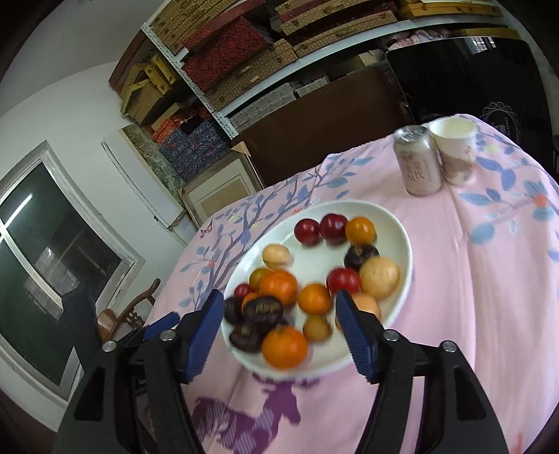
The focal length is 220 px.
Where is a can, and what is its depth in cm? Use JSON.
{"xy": [417, 161], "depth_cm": 22.9}
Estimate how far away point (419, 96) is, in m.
0.617
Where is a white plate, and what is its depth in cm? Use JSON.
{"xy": [401, 240], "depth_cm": 20.6}
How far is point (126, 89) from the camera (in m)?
0.954
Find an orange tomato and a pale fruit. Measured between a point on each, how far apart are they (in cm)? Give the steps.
Orange tomato: pixel (360, 230), depth ~ 24.4 cm
Pale fruit: pixel (275, 254), depth ~ 30.9 cm
Gap across the image ~ 10.7 cm
Depth gap = 30.9 - 24.4 = 6.5 cm
Straight-line distance = sqrt(gap across the image**2 + depth gap**2) = sqrt(10.7**2 + 6.5**2) = 12.5 cm
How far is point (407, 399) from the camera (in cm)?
4.2
